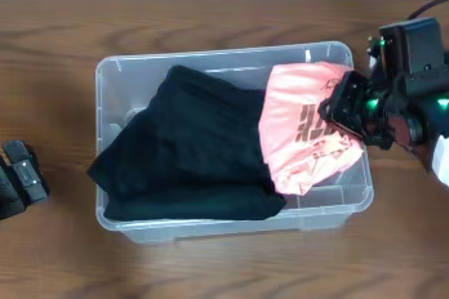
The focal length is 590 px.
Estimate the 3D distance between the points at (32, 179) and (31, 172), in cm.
0.9
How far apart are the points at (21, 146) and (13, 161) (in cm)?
1.9
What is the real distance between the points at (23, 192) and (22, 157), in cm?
3.7
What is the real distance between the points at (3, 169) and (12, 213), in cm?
4.8
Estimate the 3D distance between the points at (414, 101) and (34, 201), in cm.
39.9
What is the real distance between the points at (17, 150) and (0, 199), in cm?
5.2
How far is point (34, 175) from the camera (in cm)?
60.2
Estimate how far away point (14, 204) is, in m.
0.591
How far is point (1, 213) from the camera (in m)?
0.594
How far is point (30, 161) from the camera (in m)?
0.595
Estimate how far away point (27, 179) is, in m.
0.603
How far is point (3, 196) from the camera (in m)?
0.587
